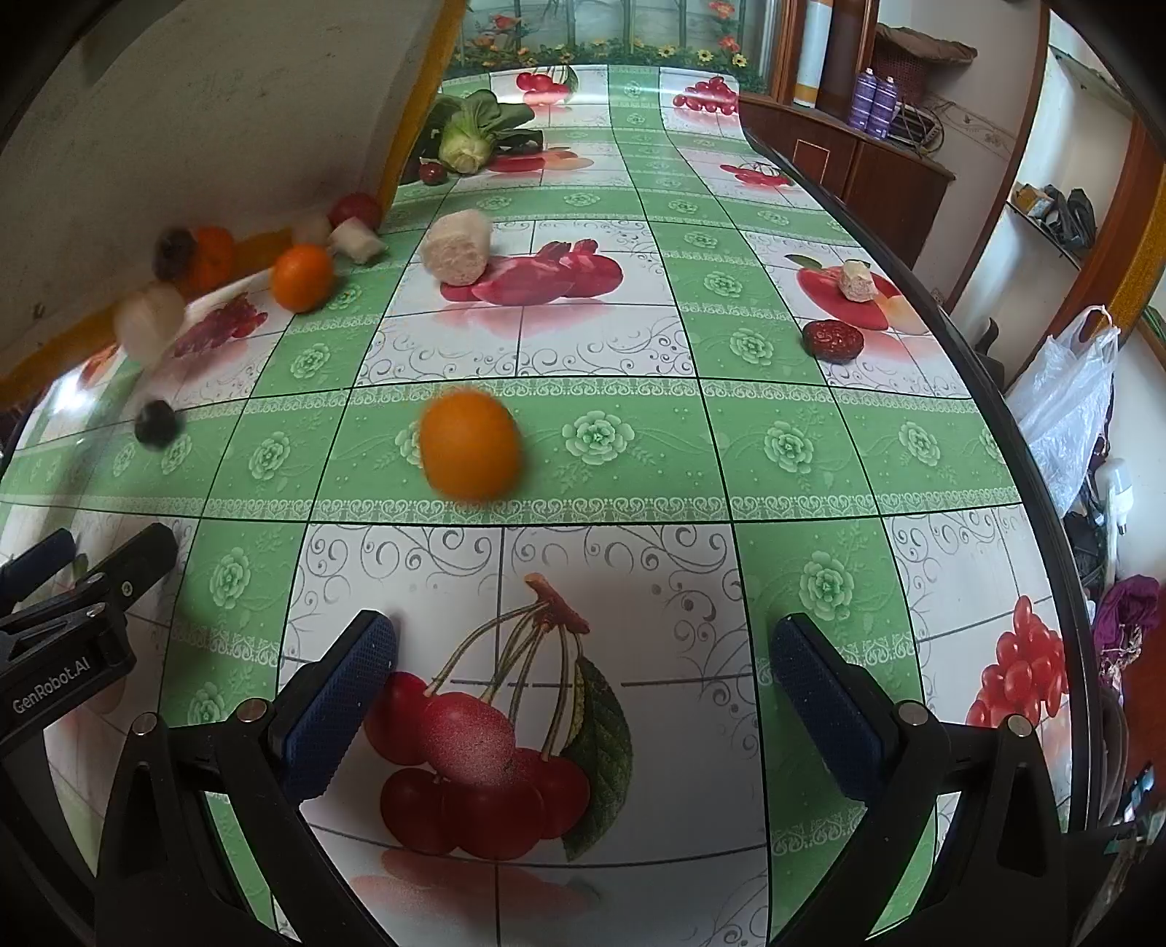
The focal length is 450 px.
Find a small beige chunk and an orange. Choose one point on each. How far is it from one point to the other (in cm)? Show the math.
Small beige chunk: at (455, 248), depth ≈ 17.5 cm
Orange: at (467, 438), depth ≈ 11.2 cm
Gap in the image plane ≈ 9.8 cm
Depth gap = 17.5 − 11.2 = 6.3 cm
Straight-line distance = √(gap in the image plane² + depth gap²) = √(9.8² + 6.3²) = 11.7 cm
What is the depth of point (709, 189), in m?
0.271
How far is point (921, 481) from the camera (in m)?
0.134
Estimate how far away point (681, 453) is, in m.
0.140
